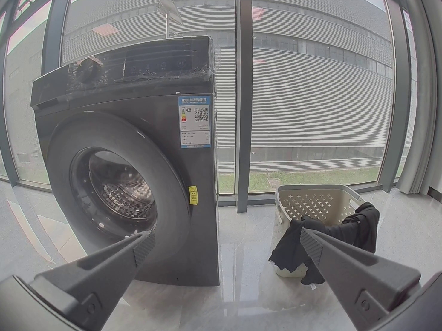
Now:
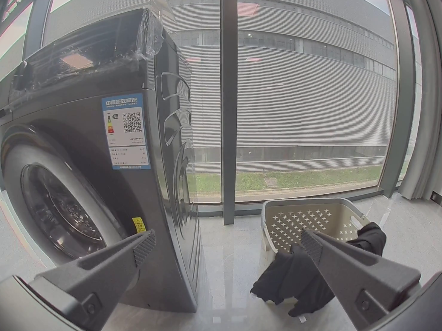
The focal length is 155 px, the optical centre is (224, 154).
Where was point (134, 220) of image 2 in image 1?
[190, 188]
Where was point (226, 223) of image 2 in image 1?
[239, 211]
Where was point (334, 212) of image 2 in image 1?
[335, 197]
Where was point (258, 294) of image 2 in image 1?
[275, 261]
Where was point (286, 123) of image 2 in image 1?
[292, 122]
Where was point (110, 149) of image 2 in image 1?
[181, 133]
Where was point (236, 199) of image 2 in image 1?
[248, 191]
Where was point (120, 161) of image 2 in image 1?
[188, 142]
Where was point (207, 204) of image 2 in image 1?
[223, 195]
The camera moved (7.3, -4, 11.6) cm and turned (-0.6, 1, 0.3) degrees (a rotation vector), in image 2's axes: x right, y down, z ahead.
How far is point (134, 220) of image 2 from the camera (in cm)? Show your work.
Same point in image 1: (190, 188)
Lens distortion: too large to triangulate
Depth by eye ≈ 24.3 cm
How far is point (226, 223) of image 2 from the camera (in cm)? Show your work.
Same point in image 1: (239, 211)
Lens distortion: small
Corrected for the turn = (239, 211) rotated by (0.6, -1, -0.3) degrees = (237, 209)
Disparity in y = 209 - 223 = -14 px
Pixels from centre = 209 - 154 = 55 px
Depth = (focal length × move down - pixels from centre × move ahead) / disparity = (155 × (-4) - 55 × 11.6) / (-14) = (-620 - 638) / (-14) = -1258 / (-14) = 89.9 cm
